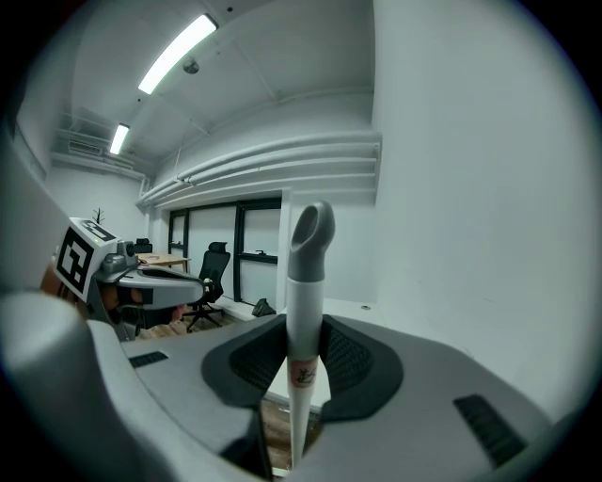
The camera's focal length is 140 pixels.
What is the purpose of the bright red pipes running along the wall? The pipes are white, not red; their purpose is not evident.
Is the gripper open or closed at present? The gripper is closed around a slender white and grey object.
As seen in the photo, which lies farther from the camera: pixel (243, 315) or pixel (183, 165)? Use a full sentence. From the camera's viewpoint, the farther of pixel (243, 315) and pixel (183, 165) is pixel (183, 165).
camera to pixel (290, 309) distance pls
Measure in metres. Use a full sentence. Measured from the camera, pixel (290, 309) is 0.09 metres away.
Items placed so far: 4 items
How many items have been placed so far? So far, 4 items have been placed.
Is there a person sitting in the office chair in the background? No, the office chair is unoccupied.
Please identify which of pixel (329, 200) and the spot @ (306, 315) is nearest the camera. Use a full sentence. In the comparison between pixel (329, 200) and the spot @ (306, 315), the closer to the camera is the spot @ (306, 315).
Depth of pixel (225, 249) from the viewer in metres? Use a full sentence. The camera is separated from pixel (225, 249) by 1.99 metres.
